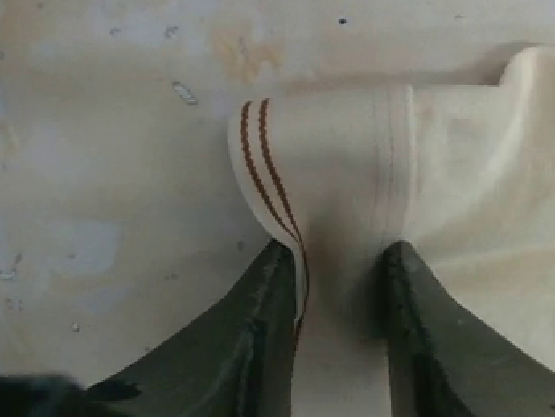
**Question:** What's the depth of the spot at pixel x=362, y=242 in this frame in inches?
**Answer:** It's about 5.7 in away.

**Question:** When you look at this picture and think about how far things are from the camera, which would you say is nearer, the spot at pixel x=526, y=37 or the spot at pixel x=534, y=380?
**Answer:** That would be the spot at pixel x=534, y=380.

**Question:** Estimate the depth separation of the spot at pixel x=32, y=311 relative to the spot at pixel x=353, y=70. Answer in inches.
**Answer:** It's 0.9 in farther away.

